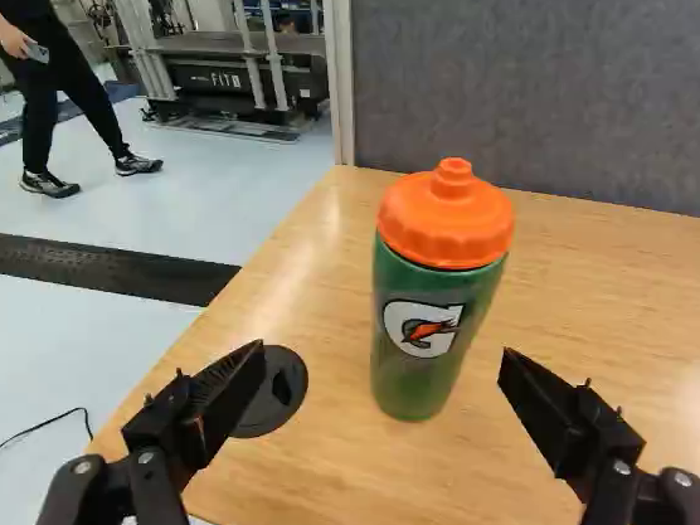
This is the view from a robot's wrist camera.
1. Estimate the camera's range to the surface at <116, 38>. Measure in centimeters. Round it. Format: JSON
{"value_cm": 523}
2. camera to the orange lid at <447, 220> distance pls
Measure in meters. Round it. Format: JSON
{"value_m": 0.13}
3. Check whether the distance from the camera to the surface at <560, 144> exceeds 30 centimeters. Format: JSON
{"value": true}
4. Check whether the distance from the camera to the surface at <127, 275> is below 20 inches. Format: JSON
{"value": false}
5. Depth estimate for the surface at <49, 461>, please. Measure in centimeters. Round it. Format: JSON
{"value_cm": 90}
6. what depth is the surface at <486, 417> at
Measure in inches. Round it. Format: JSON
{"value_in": 10}
